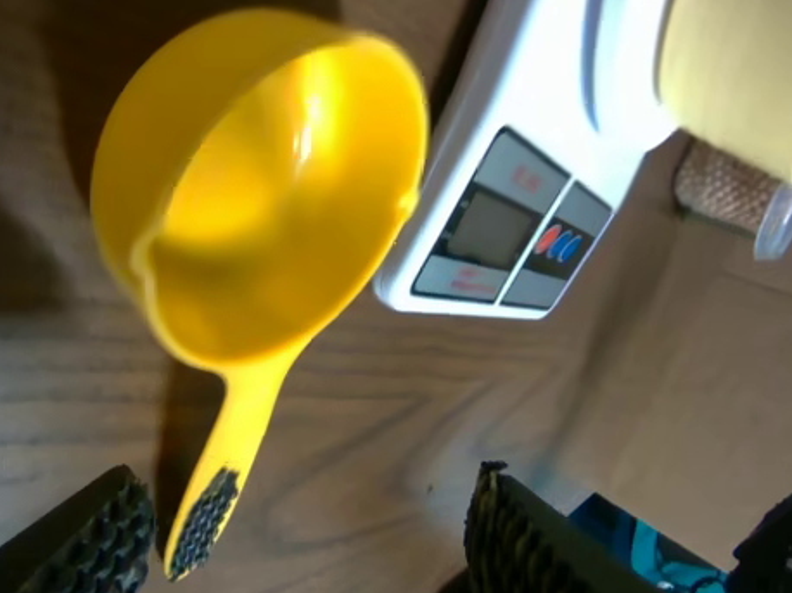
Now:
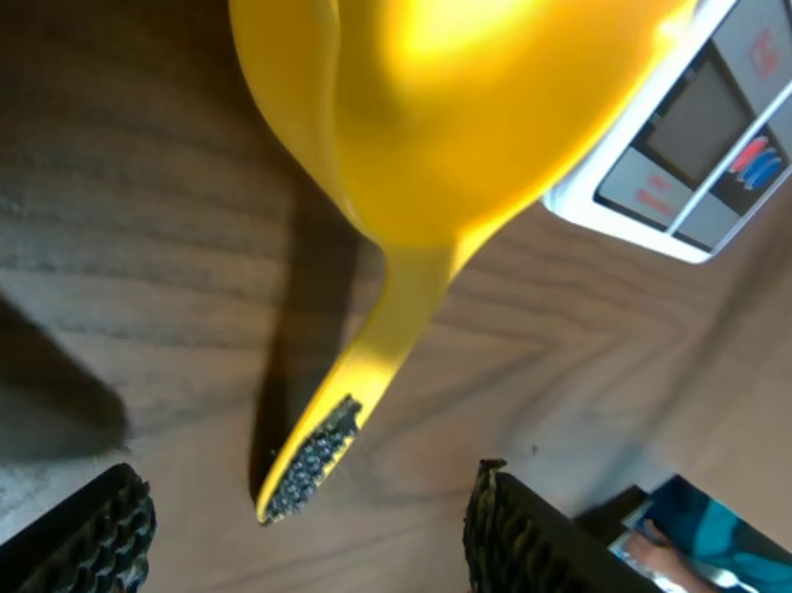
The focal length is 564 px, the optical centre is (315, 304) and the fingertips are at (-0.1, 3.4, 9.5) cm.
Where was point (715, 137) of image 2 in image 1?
[509, 235]
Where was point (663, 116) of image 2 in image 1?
[453, 232]
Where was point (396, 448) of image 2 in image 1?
[290, 503]
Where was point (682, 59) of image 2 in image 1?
[452, 197]
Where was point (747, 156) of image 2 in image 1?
[548, 240]
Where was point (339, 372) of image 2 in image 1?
[210, 451]
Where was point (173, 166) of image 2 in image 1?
[68, 321]
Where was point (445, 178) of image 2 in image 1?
[264, 309]
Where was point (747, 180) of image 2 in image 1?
[557, 255]
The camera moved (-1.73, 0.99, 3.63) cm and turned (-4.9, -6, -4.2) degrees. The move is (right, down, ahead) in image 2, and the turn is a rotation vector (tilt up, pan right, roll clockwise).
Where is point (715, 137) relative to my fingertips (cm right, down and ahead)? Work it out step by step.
In image 1: (509, 235)
Lens distortion: small
Corrected for the turn = (509, 235) rotated by (4.9, 6, 4.2) degrees = (588, 199)
Disparity in x = 588 - 715 = -127 px
Pixels from centre = 588 - 315 = 273 px
Depth = (focal length * move right - pixels from centre * move ahead) / disparity = (564 * (-1.73) - 273 * 3.63) / (-127) = (-975.72 - 990.99) / (-127) = -1966.71 / (-127) = 15.5 cm
Right of the camera: about 11.2 cm
Down from the camera: about -4.7 cm
From the fingertips = (right, down, depth) - fingertips = (11.2, -4.7, 15.5) - (-0.1, 3.4, 9.5) = (11.3, -8.1, 6.0) cm
Between the fingers? no
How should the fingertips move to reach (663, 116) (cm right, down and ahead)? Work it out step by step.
In image 1: (453, 232)
Lens distortion: small
Corrected for the turn = (453, 232) rotated by (4.9, 6, 4.2) degrees = (527, 192)
Disparity in x = 527 - 663 = -136 px
Pixels from centre = 527 - 315 = 212 px
Depth = (focal length * move right - pixels from centre * move ahead) / disparity = (564 * (-1.73) - 212 * 3.63) / (-136) = (-975.72 - 769.56) / (-136) = -1745.28 / (-136) = 12.8 cm
Right of the camera: about 8.0 cm
Down from the camera: about -4.4 cm
From the fingertips = (right, down, depth) - fingertips = (8.0, -4.4, 12.8) - (-0.1, 3.4, 9.5) = (8.1, -7.8, 3.3) cm
Between the fingers? no
